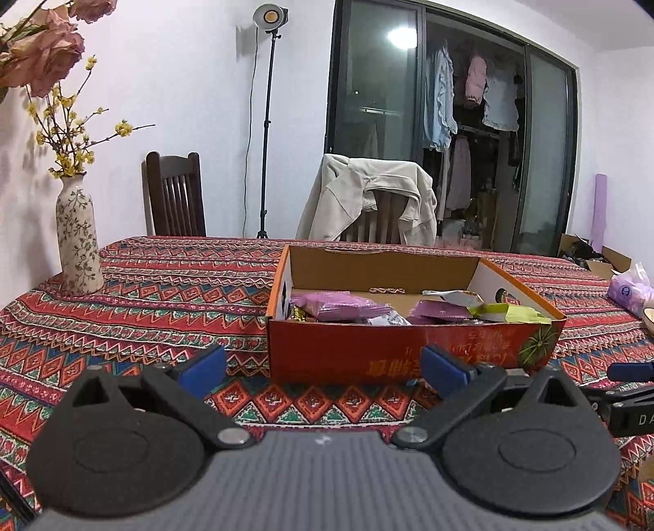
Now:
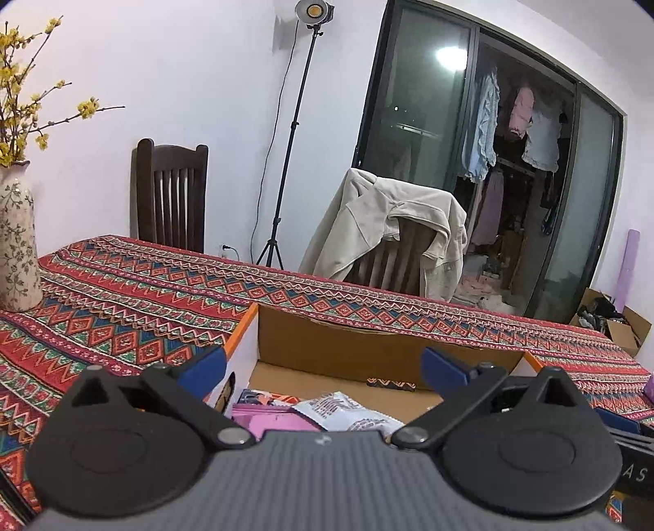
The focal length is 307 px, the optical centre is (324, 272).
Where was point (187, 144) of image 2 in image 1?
[180, 154]
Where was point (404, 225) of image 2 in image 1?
[379, 196]
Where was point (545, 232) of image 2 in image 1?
[515, 188]
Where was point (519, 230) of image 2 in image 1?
[492, 190]
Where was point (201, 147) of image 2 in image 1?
[193, 155]
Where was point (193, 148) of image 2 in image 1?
[186, 156]
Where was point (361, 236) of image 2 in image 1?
[344, 210]
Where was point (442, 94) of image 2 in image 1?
[397, 75]
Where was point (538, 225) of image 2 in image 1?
[509, 183]
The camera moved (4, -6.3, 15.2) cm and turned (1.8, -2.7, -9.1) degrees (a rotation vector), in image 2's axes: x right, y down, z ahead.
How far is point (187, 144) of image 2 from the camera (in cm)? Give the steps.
In image 1: (180, 154)
Lens distortion: too large to triangulate
Estimated depth ~ 85.9 cm
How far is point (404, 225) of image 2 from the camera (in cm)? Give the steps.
In image 1: (379, 196)
Lens distortion: small
With the camera's turn undone = (379, 196) rotated by (-1.8, 2.7, 9.1) degrees = (404, 216)
Parallax in y = 216 - 225 = -9 px, too small to triangulate
Estimated depth ~ 110.6 cm
